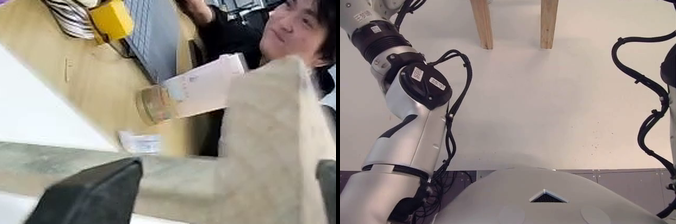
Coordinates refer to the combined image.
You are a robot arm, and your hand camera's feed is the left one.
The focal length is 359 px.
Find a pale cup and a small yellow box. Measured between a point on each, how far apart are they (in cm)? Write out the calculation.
Pale cup: at (190, 90), depth ≈ 57.8 cm
Small yellow box: at (111, 18), depth ≈ 49.7 cm
Gap across the image ≈ 13.6 cm
Depth gap = 57.8 - 49.7 = 8.1 cm
Distance = √(gap across the image² + depth gap²) = √(13.6² + 8.1²) = 15.8 cm
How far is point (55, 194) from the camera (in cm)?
7.3
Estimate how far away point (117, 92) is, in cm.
53.2
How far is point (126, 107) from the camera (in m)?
0.547
